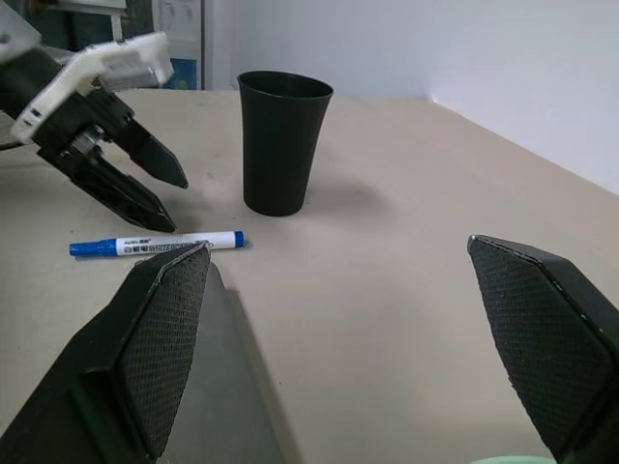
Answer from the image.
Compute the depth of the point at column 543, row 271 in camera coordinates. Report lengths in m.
Estimated at 0.07 m.
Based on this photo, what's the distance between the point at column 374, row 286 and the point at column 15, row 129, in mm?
The distance is about 259 mm.
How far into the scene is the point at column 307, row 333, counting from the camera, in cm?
Roughly 23 cm from the viewpoint.
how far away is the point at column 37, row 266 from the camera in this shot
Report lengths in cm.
It's about 25 cm away.
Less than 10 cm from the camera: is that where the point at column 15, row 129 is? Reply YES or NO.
NO.
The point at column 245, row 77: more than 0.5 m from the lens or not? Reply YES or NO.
NO.
